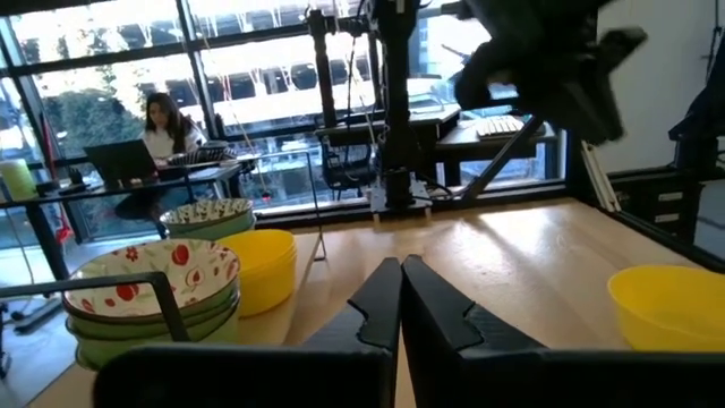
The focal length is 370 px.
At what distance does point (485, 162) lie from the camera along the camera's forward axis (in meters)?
1.105

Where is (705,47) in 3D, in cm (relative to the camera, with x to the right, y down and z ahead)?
(214.1, -101.5, 229.8)

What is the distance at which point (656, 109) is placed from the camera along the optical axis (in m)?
2.387

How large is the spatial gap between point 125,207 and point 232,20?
167.8cm

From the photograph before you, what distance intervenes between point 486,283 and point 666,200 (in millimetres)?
530

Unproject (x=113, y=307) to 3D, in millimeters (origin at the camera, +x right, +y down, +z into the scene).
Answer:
(-204, 81, 293)

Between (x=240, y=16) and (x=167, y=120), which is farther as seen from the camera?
(x=240, y=16)

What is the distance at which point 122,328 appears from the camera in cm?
23.6

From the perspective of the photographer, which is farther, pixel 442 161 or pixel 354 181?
pixel 354 181

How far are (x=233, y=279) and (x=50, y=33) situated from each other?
150.63 inches

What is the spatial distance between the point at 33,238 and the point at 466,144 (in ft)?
11.526

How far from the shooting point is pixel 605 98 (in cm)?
28.9

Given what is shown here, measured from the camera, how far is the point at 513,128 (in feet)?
3.668

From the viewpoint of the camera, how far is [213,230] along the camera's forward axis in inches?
18.05

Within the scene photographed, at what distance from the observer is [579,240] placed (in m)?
0.554

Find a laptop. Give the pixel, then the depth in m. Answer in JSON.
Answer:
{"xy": [121, 162], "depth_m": 2.038}

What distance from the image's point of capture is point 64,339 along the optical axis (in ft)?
6.441

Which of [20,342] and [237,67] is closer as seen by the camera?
[20,342]
